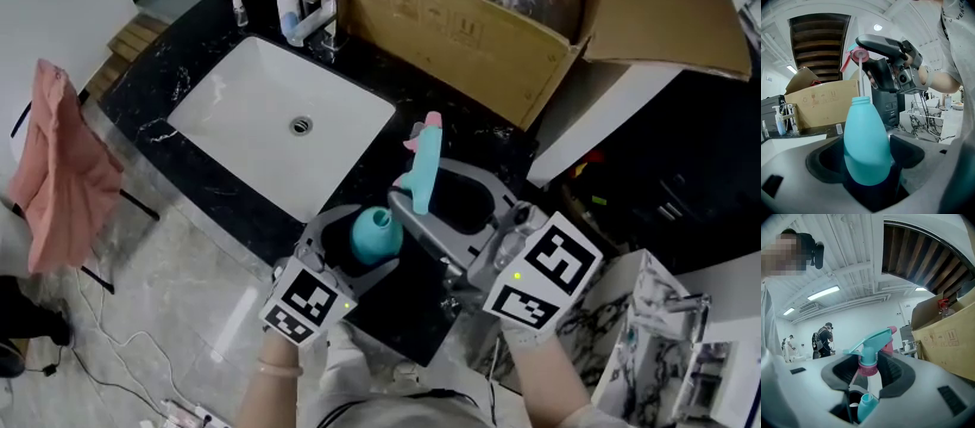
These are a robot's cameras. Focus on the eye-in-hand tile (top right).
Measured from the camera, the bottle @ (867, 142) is 61 mm away.
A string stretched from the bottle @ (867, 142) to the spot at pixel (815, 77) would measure 822 mm.
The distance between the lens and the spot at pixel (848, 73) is 1285 mm.
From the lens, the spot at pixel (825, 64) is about 1327 mm away.
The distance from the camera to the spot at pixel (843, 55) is 1438 mm.
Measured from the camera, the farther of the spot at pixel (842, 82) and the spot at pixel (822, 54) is the spot at pixel (822, 54).
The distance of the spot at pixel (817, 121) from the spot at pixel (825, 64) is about 1797 mm.
